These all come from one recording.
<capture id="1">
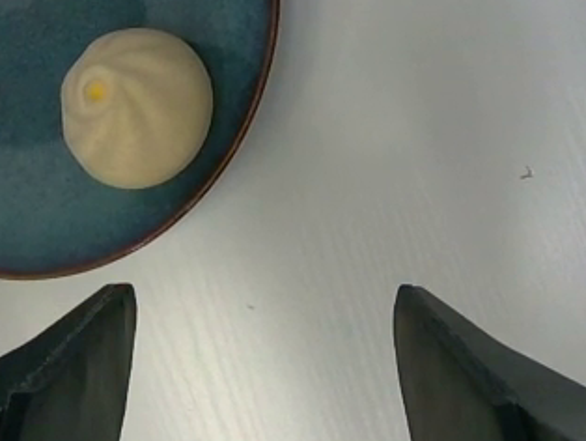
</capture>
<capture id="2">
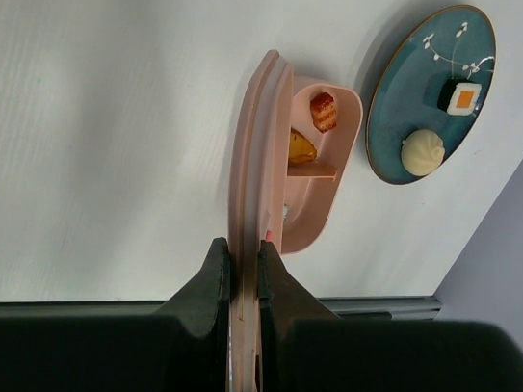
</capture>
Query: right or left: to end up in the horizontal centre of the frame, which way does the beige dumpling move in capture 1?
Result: right
